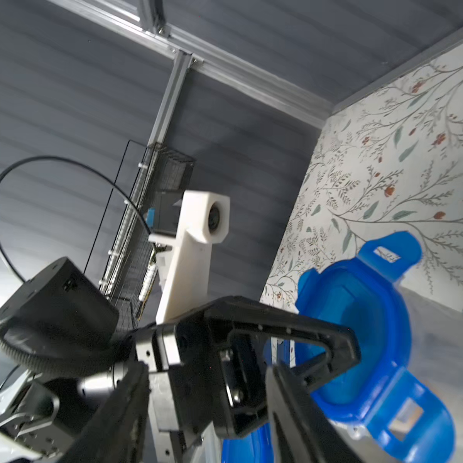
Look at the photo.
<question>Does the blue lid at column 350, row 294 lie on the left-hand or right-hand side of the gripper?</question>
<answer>right</answer>
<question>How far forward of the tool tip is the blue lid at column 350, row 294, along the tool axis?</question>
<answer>6.3 cm</answer>
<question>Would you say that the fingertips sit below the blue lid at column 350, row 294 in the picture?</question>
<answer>yes</answer>
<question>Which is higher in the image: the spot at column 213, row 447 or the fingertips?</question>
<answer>the fingertips</answer>
